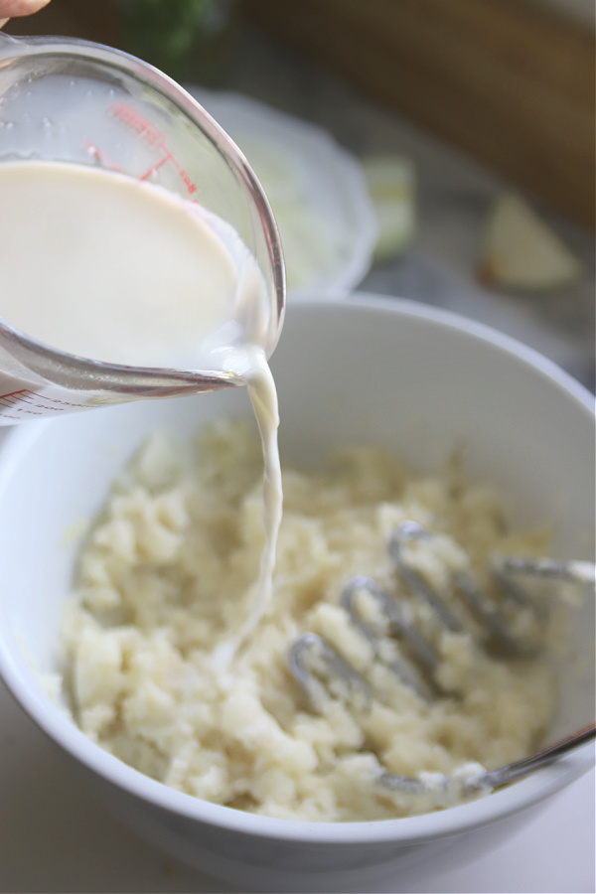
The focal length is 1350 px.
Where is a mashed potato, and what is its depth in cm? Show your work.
Location: (253, 699)
Endpoints: (78, 584), (551, 695)
Size in pixels = √((551 − 78)² + (695 − 584)²) = 486 px
True size ≈ 17.0 cm
Depth = focal length × true size ÷ size in pixels = 1350 × 17.0 ÷ 486 = 47.2 cm
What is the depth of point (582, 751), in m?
0.389
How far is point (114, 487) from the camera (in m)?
0.509
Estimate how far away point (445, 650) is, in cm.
47.4
